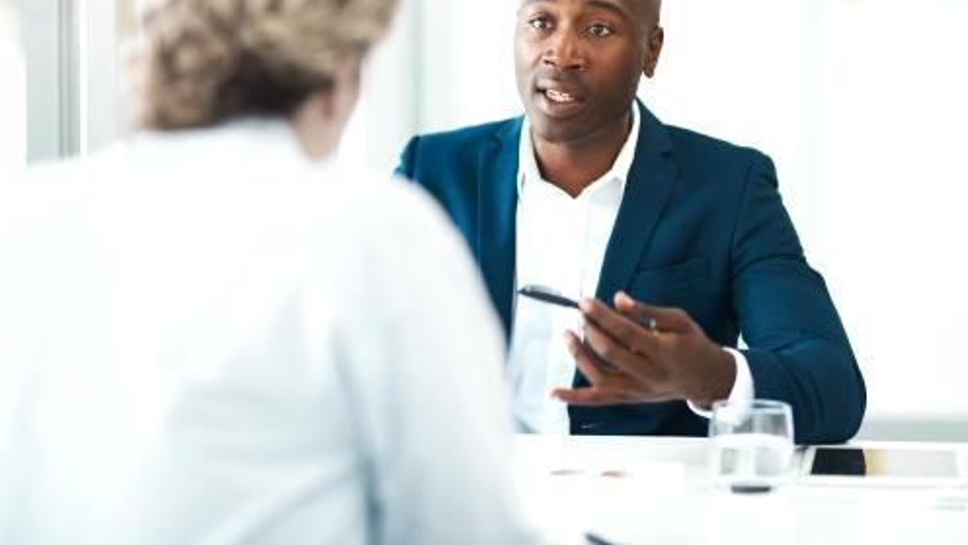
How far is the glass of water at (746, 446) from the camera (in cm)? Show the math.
Opposite edges: (752, 399), (751, 492)
Physical size ≈ 12.2 cm
Size in pixels = √((752 - 751)² + (492 - 399)²) = 93 px
Focal length ≈ 3170 px
Distance = focal length · physical size / size in pixels = 3170 · 12.2 / 93 = 415.8 cm
